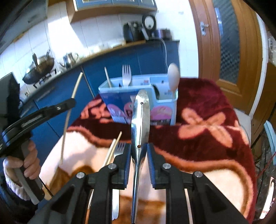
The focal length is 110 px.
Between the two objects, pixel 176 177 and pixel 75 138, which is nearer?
pixel 176 177

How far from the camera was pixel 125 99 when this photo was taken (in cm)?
22.7

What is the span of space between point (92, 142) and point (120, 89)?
0.526ft

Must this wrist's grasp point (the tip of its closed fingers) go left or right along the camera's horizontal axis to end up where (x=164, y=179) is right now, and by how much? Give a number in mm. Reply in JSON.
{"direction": "right", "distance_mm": 19}

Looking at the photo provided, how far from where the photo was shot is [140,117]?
5.06 inches

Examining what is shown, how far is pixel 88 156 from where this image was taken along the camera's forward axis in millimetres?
232

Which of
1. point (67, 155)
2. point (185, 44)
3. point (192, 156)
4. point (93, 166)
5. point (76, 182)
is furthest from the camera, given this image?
point (185, 44)

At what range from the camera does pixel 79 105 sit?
642mm

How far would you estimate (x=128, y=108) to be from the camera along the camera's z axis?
24.4 cm

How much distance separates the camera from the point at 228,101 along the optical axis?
26.2 cm

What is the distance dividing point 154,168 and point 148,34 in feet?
4.668

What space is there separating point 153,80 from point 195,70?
1312 millimetres

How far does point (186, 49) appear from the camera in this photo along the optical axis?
1.064 metres

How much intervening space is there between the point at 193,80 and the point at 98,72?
1.946ft

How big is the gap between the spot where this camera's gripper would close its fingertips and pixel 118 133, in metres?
0.150

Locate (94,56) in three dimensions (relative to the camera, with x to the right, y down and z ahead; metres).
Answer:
(-0.284, -0.409, 0.550)

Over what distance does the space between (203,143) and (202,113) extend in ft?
0.380

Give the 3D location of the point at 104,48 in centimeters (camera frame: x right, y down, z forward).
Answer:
(-34.2, -70.8, 84.5)

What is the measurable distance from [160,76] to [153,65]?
33.85 inches

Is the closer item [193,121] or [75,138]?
[193,121]

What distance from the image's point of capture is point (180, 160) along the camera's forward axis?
0.592 feet

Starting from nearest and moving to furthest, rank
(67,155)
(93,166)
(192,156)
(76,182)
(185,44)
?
1. (76,182)
2. (192,156)
3. (93,166)
4. (67,155)
5. (185,44)

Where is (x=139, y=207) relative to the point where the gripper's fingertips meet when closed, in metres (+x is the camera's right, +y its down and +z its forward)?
(0.001, 0.108, 0.000)

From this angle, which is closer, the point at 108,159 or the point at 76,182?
the point at 76,182

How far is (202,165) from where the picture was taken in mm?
157

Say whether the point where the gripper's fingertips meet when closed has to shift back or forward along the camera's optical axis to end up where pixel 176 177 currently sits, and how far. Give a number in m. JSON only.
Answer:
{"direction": "back", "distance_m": 0.065}

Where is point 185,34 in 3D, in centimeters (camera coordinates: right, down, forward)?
(60.8, -108.3, 91.6)
